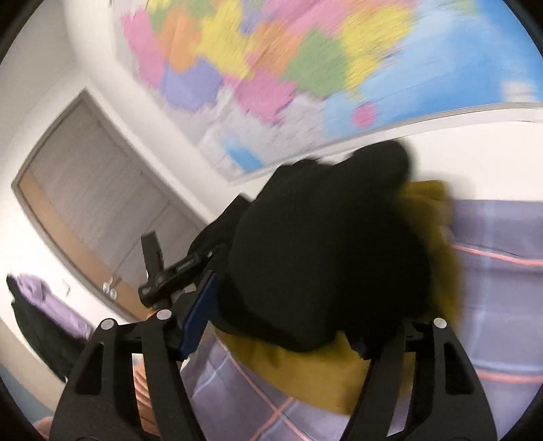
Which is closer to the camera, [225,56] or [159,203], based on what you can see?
[225,56]

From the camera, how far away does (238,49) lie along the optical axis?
22.2 centimetres

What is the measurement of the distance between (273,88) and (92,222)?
137.4cm

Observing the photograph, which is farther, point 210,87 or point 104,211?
point 104,211

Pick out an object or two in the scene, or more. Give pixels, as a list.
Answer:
- black garment (325, 244)

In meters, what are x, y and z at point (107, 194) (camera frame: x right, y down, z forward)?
(-1.047, -0.179, 1.014)

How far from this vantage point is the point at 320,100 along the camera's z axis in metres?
0.23

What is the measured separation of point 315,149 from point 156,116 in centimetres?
60.1

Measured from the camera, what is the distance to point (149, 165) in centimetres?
113.2

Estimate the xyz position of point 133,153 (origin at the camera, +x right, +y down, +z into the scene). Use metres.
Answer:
(-0.888, -0.443, 1.074)

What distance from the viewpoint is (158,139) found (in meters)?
0.78

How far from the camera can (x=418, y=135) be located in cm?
16.8

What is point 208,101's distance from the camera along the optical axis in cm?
37.9

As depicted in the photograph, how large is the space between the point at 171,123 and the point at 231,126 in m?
0.31

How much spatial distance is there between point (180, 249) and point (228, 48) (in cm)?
126.2

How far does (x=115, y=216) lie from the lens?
1053mm

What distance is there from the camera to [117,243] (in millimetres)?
1066

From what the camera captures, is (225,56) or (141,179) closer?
(225,56)
